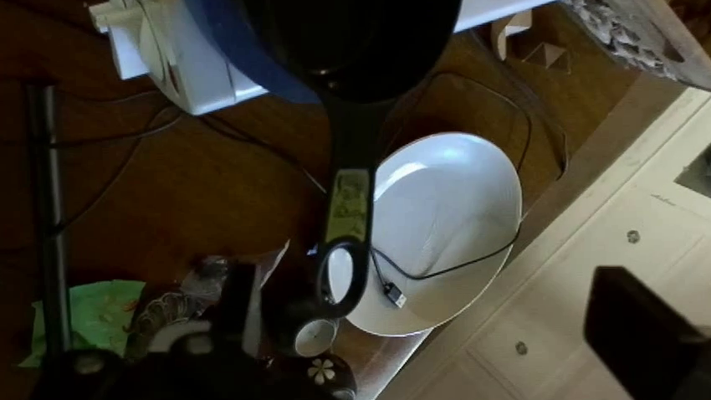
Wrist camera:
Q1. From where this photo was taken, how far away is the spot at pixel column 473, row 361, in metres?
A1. 1.792 m

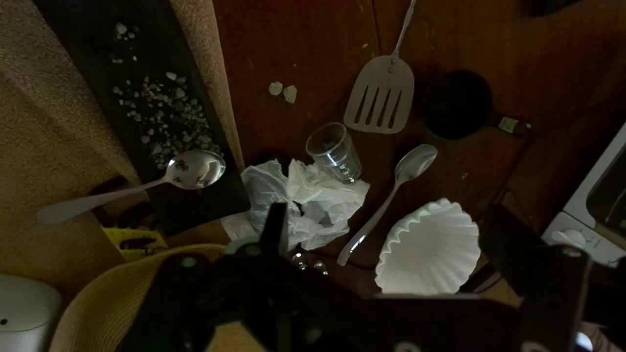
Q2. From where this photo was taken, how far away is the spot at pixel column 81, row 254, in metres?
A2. 0.415 m

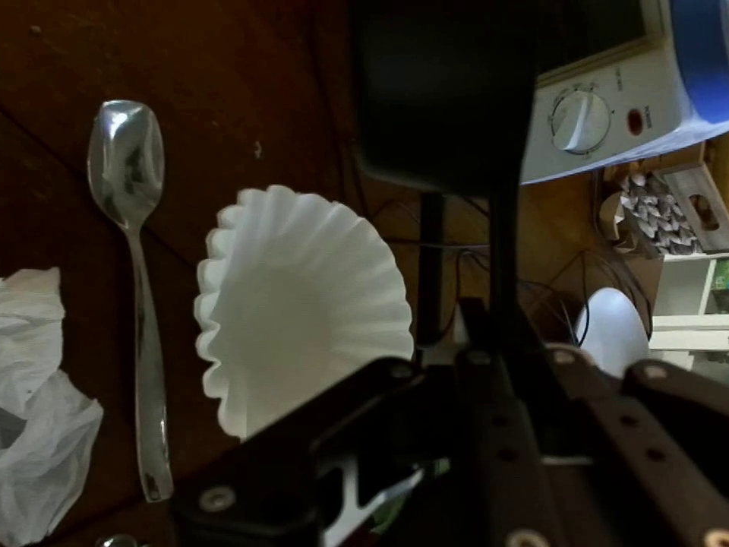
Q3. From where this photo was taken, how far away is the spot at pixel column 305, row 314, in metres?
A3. 0.363 m

